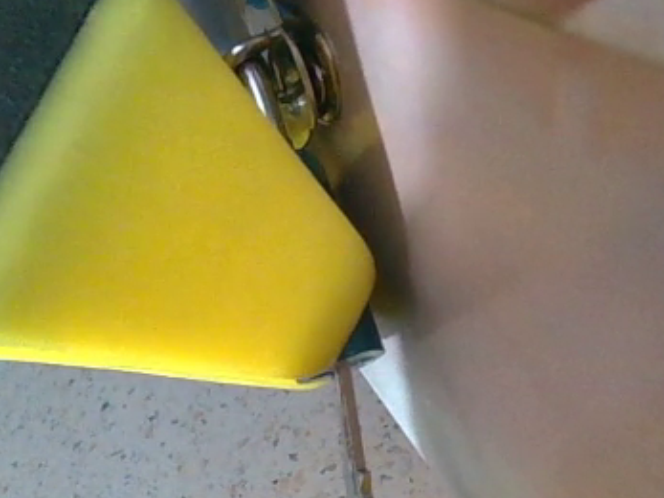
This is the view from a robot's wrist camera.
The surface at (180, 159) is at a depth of 6.4 cm.
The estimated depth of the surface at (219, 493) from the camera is 21.5 cm.
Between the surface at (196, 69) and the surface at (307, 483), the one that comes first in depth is the surface at (196, 69).
